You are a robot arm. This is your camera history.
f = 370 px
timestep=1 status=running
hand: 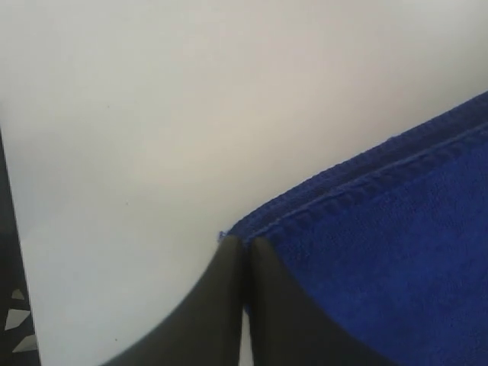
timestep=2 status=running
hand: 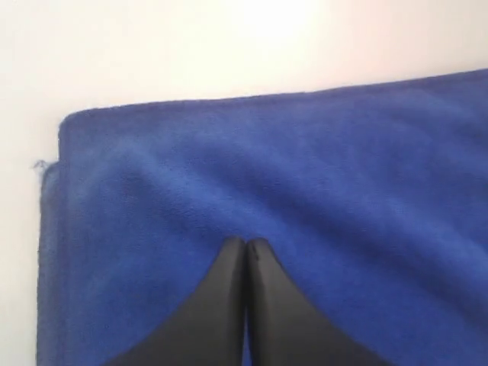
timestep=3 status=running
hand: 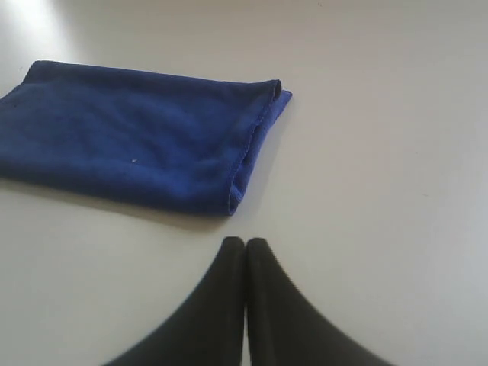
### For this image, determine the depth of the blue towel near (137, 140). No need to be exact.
approx. 357 mm

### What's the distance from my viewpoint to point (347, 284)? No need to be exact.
approx. 260 mm

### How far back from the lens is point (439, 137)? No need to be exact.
approx. 351 mm

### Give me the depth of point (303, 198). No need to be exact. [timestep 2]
approx. 209 mm

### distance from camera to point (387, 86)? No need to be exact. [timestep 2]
approx. 232 mm

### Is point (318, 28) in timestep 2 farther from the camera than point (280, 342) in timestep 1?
yes

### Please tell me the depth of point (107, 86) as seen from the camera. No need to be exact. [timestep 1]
approx. 272 mm

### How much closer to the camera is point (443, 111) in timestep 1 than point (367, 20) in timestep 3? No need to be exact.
307 mm

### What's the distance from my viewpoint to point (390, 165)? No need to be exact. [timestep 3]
approx. 331 mm

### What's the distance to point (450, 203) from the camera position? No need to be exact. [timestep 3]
approx. 299 mm

